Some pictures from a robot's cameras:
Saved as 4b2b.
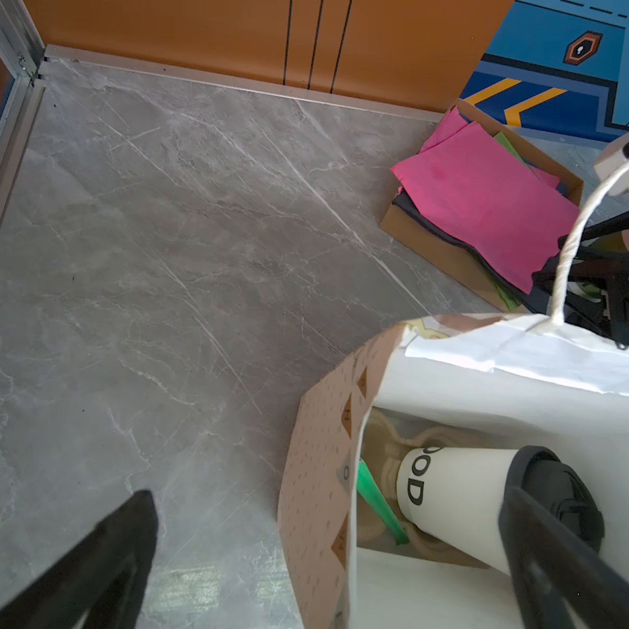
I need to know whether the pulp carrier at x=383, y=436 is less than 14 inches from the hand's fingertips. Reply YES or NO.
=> YES
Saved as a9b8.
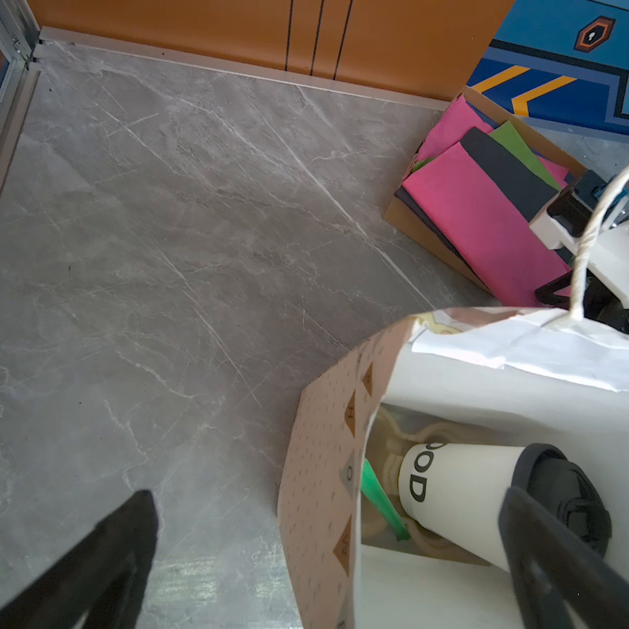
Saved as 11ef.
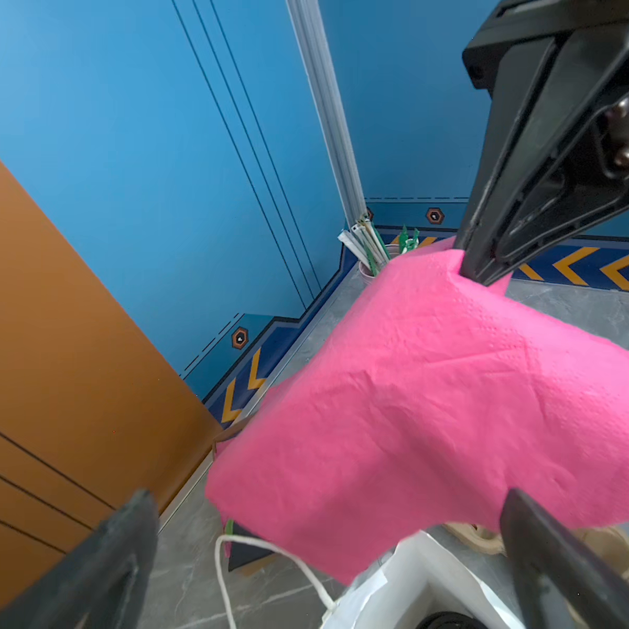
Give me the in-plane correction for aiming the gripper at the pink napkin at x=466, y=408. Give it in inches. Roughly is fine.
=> right: 2 inches / up: 0 inches
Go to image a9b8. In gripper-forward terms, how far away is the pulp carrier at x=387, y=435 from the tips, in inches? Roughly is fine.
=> about 7 inches
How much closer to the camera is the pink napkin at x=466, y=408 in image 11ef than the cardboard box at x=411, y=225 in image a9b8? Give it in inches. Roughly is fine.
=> 12 inches
